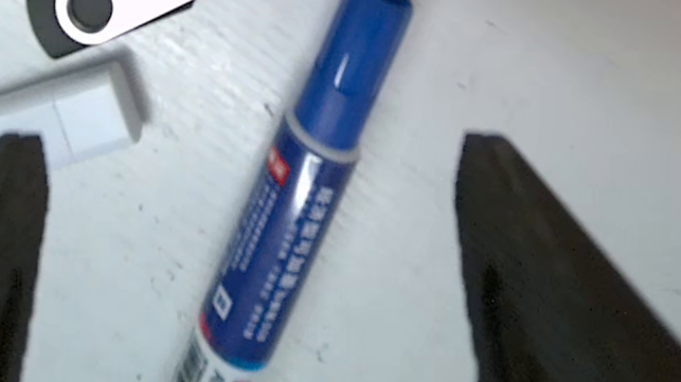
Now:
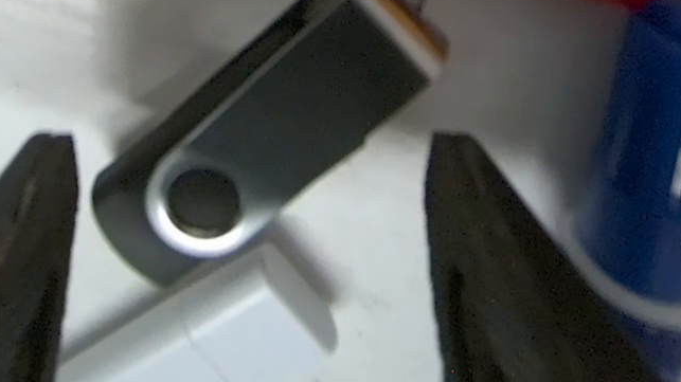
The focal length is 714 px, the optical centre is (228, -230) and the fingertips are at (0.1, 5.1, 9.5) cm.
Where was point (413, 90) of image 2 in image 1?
out of view
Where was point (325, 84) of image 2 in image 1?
out of view
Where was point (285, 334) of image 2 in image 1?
[110, 121]
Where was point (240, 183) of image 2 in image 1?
[115, 3]
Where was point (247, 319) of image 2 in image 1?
[90, 102]
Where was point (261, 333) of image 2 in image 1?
[95, 115]
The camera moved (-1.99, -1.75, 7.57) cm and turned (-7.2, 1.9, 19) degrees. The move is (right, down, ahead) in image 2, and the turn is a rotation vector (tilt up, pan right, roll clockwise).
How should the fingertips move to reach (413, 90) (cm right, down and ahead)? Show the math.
Match in image 1: out of view, so can't triangulate
Estimated depth ~ 9.7 cm
Right of the camera ~ 2.5 cm
Down from the camera ~ 4.0 cm
From the fingertips = (right, down, depth) - fingertips = (2.5, 4.0, 9.7) - (0.1, 5.1, 9.5) = (2.4, -1.1, 0.2) cm
Would the fingertips close on that exact spot? maybe
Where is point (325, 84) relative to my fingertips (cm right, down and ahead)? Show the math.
Match in image 1: out of view, so can't triangulate
Estimated depth ~ 9.8 cm
Right of the camera ~ 1.3 cm
Down from the camera ~ 4.0 cm
From the fingertips = (right, down, depth) - fingertips = (1.3, 4.0, 9.8) - (0.1, 5.1, 9.5) = (1.2, -1.1, 0.3) cm
Would the fingertips close on that exact spot? maybe
